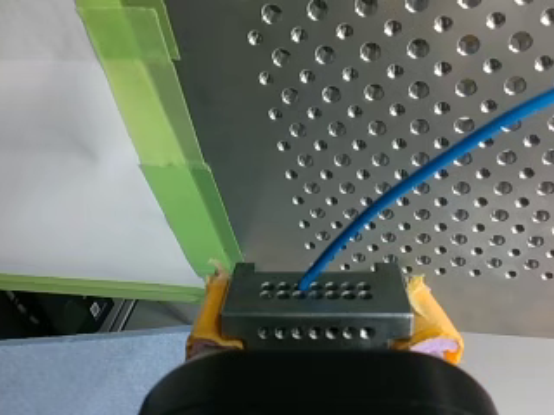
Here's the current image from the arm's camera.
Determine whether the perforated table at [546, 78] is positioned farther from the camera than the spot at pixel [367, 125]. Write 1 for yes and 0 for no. 0
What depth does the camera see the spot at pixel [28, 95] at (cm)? 30.1 cm
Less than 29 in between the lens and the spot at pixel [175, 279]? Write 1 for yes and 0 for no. 1
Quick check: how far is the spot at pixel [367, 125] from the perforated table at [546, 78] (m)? 0.080 m
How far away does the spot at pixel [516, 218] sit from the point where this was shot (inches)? 10.8 in
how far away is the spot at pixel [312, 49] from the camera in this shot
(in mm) 233 mm
